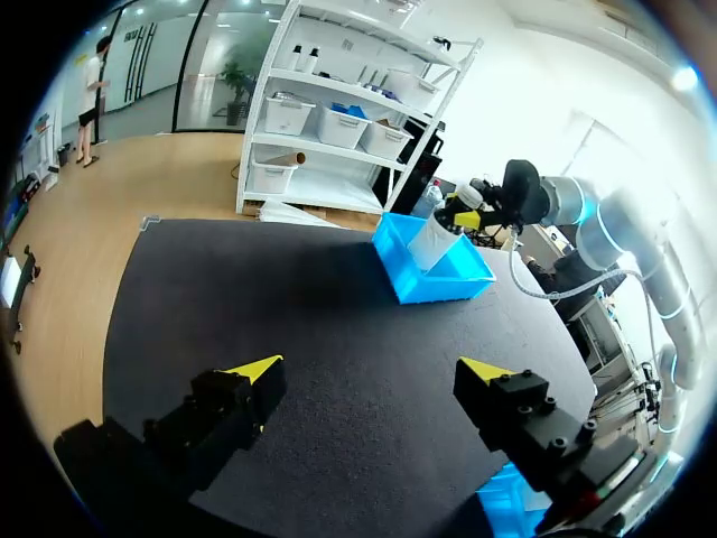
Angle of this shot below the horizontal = 41 degrees
